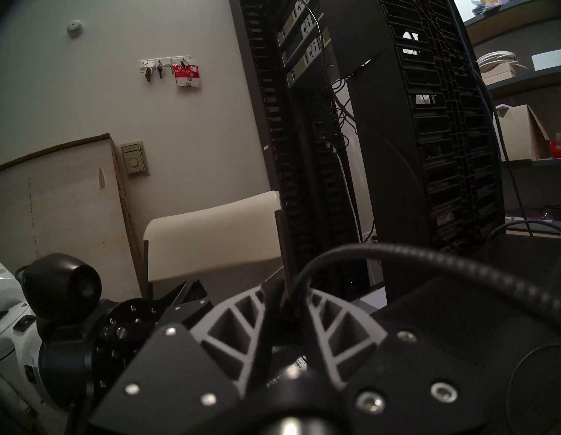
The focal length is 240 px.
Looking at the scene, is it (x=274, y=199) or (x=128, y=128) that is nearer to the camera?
(x=274, y=199)

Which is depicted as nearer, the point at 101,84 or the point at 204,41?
the point at 101,84

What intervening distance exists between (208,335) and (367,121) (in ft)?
1.588

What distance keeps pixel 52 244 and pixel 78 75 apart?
678 mm

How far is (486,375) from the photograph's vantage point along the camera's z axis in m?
0.164

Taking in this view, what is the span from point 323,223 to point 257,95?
0.606 metres

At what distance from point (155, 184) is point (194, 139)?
9.63 inches

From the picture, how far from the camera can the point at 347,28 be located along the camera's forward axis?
1.389ft

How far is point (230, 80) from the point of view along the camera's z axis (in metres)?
1.033

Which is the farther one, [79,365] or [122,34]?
[122,34]

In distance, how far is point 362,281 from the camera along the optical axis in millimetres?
1162

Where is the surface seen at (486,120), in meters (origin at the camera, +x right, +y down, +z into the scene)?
(0.468, -0.222, 0.456)

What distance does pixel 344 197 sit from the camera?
1.113 meters

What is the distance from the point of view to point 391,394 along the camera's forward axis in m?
0.051

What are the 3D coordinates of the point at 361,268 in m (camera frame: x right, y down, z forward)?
(0.401, 0.251, 1.155)

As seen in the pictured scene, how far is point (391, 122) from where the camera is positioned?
1.322ft

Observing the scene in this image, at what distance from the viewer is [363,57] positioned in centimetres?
41.3
